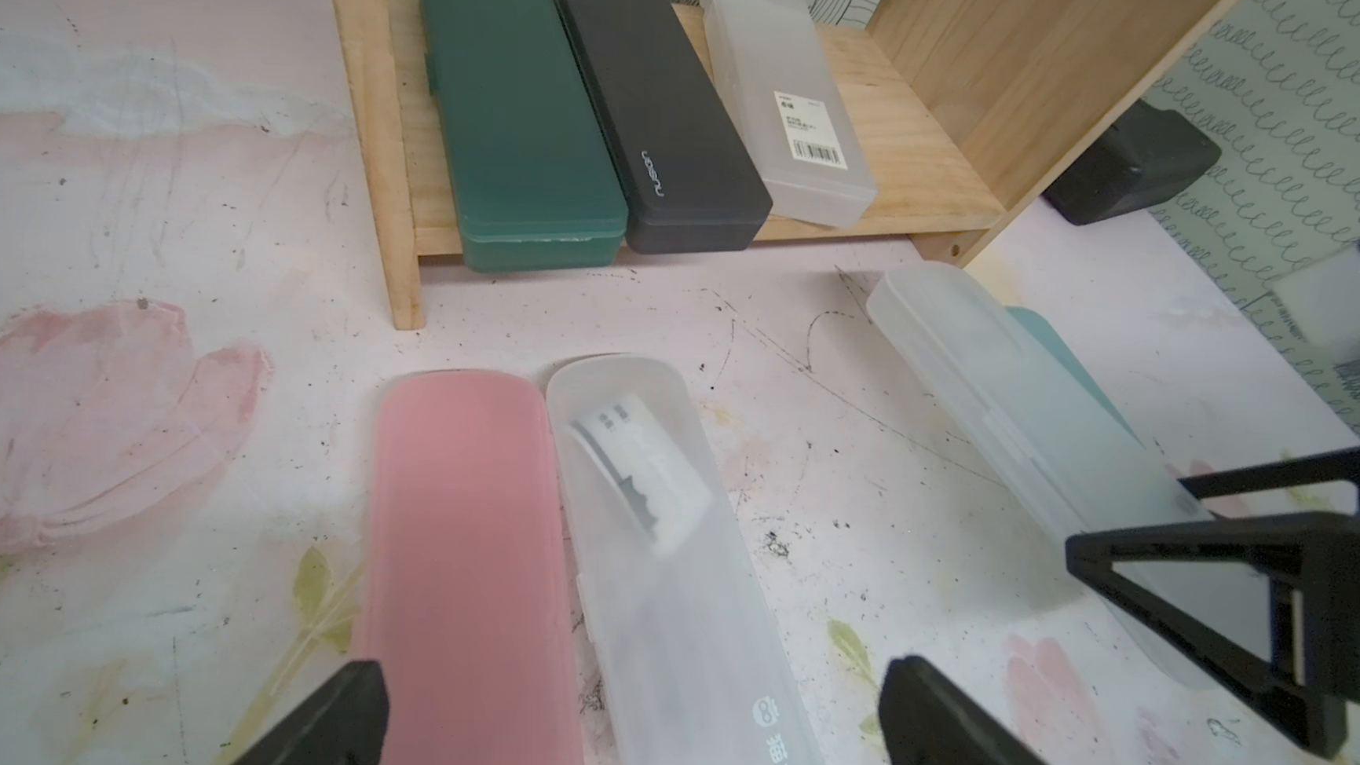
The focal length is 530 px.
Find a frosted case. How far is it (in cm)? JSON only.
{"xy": [719, 753], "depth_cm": 21.2}
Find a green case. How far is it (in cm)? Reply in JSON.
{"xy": [542, 210], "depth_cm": 21.1}
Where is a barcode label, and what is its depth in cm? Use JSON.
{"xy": [803, 112], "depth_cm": 29.5}
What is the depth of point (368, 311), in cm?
27.2
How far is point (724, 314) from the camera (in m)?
0.334
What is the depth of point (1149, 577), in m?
0.193
